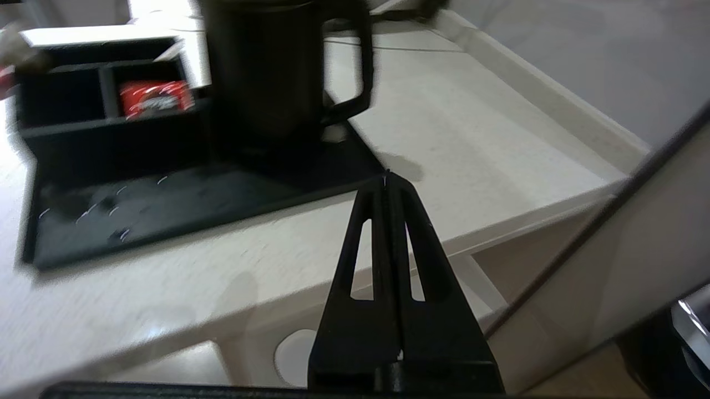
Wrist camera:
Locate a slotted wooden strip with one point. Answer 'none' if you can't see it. none
